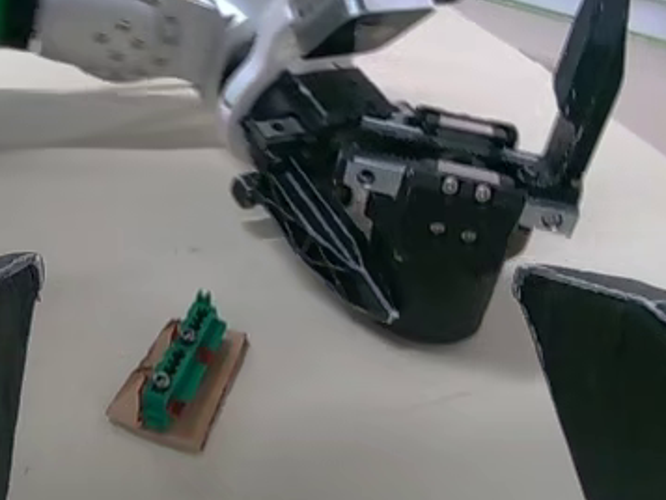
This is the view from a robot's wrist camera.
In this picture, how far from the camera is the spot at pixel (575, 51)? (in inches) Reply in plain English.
From the lens, the spot at pixel (575, 51) is about 8.7 inches away.
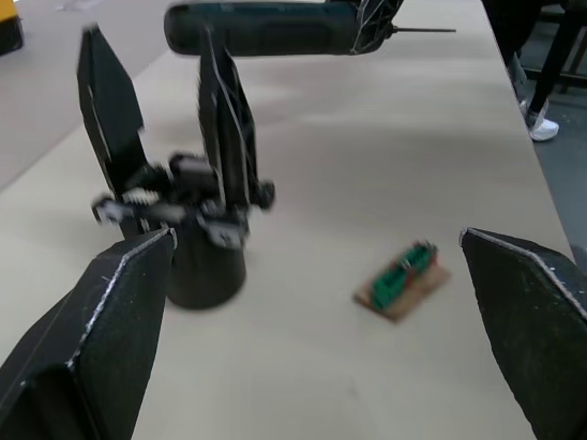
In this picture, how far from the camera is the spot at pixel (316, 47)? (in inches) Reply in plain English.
From the lens, the spot at pixel (316, 47) is about 12.2 inches away.
